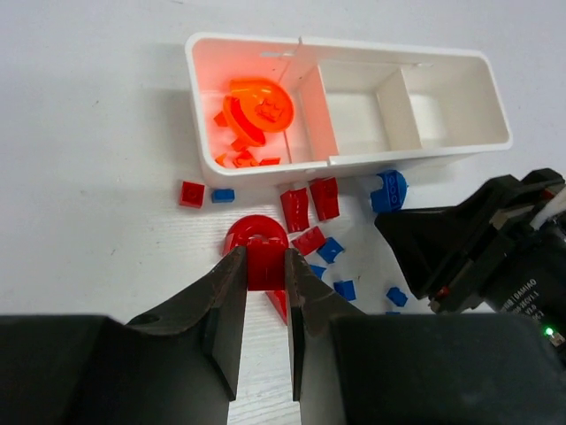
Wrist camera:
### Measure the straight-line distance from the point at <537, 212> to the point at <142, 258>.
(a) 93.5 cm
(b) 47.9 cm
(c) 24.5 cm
(c) 24.5 cm

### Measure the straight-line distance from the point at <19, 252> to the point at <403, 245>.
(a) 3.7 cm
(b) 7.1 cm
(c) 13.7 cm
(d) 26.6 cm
(d) 26.6 cm

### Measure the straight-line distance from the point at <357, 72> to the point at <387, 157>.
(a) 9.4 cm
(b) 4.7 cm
(a) 9.4 cm

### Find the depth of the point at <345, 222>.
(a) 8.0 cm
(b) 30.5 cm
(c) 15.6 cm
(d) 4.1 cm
(b) 30.5 cm

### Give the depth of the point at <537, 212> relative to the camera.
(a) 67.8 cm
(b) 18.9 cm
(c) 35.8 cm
(b) 18.9 cm

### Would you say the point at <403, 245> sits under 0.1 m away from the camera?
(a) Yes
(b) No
(b) No

